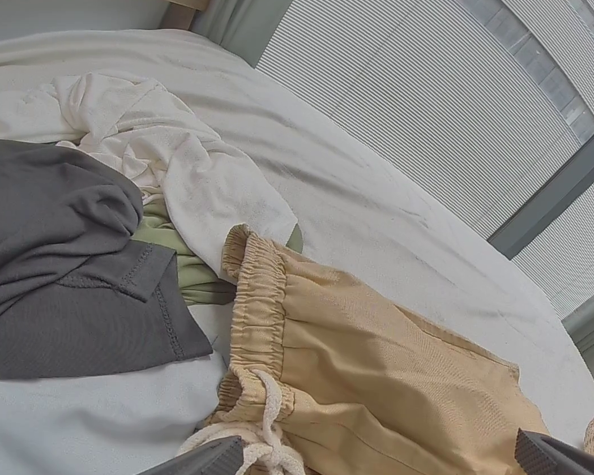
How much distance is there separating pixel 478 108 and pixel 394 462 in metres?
1.294

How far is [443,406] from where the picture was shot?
13.3cm

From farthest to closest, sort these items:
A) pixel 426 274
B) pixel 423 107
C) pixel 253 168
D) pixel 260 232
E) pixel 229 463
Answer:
pixel 423 107
pixel 426 274
pixel 253 168
pixel 260 232
pixel 229 463

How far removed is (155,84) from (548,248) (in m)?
1.630

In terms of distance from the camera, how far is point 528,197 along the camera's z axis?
1.133 meters

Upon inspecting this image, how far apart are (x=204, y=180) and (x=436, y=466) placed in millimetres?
285

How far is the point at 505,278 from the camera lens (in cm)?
79.4

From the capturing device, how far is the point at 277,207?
321 mm

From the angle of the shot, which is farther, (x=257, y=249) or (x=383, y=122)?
(x=383, y=122)

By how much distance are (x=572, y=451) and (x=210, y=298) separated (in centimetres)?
23.0

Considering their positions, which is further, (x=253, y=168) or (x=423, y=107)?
(x=423, y=107)

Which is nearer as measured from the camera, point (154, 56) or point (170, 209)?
point (170, 209)

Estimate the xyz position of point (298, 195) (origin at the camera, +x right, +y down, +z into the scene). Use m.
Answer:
(0.002, -0.060, 0.420)

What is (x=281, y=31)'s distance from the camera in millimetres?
1033

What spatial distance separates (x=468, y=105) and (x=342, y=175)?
832mm

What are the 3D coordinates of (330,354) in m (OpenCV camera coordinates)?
(0.017, 0.063, 0.150)

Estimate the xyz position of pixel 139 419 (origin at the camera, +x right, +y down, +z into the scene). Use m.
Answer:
(-0.080, 0.080, 0.118)

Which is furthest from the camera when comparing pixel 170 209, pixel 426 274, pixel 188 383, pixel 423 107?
pixel 423 107

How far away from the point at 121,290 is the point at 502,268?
1110 millimetres

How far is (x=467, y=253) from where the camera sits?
716 mm

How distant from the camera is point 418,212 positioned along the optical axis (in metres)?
0.732

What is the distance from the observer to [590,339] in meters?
1.102

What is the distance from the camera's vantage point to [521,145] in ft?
3.394
